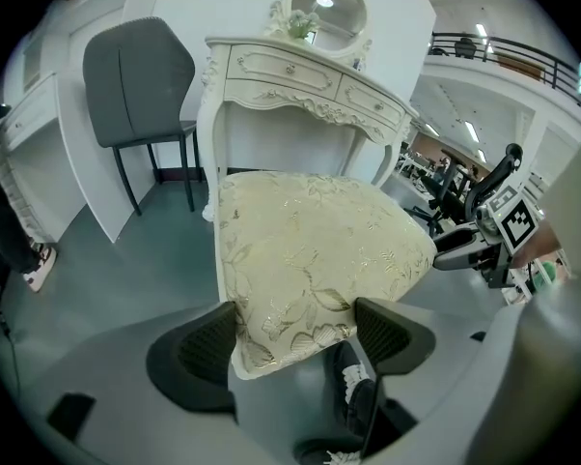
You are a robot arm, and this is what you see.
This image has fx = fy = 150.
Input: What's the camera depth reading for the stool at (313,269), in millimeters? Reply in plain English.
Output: About 97 millimetres.
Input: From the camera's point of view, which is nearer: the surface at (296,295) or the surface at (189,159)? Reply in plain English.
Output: Closer: the surface at (296,295)
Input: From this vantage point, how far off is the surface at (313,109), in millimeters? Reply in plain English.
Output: Estimated at 459 millimetres.
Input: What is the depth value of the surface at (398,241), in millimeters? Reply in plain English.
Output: It's roughly 129 millimetres from the lens.
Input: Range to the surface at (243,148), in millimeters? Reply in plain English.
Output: It's 872 millimetres away.
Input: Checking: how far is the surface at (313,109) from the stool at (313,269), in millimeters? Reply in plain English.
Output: Somewhere around 617 millimetres.
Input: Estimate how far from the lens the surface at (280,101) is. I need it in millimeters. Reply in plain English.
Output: 411 millimetres, roughly.
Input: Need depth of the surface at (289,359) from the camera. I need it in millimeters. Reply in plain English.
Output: 66 millimetres, roughly.
